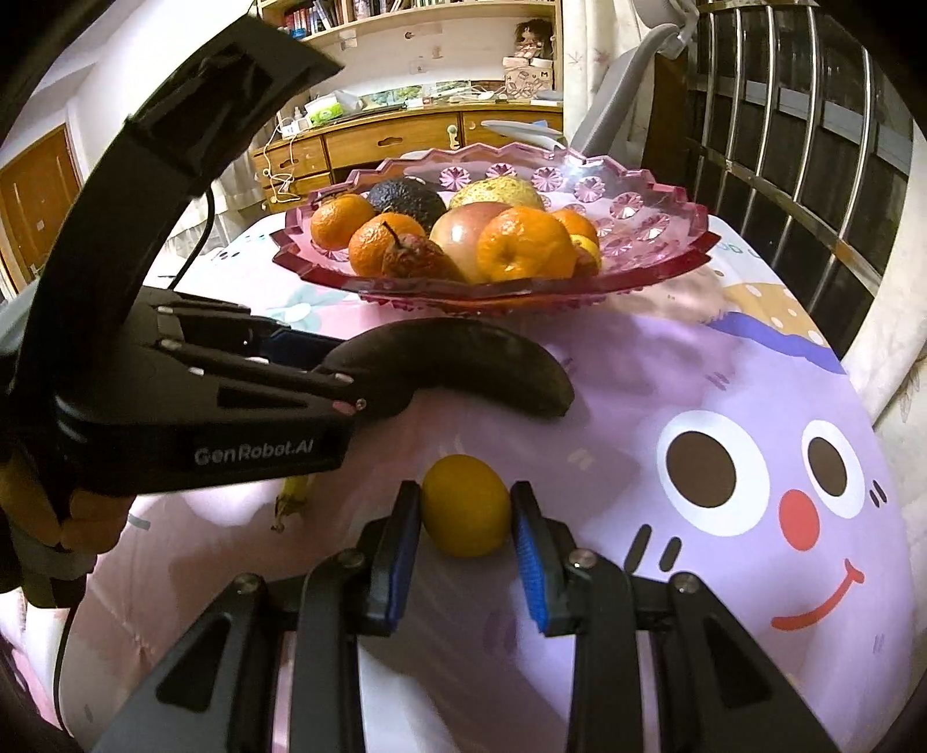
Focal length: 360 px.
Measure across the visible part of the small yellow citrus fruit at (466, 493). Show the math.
Physical size ≈ 3.4 cm
Opposite edges: (466, 454), (466, 558)
Apparent size = 558 − 454 = 104 px
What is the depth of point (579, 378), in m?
0.174
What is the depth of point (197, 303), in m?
0.120
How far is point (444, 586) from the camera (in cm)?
11.6
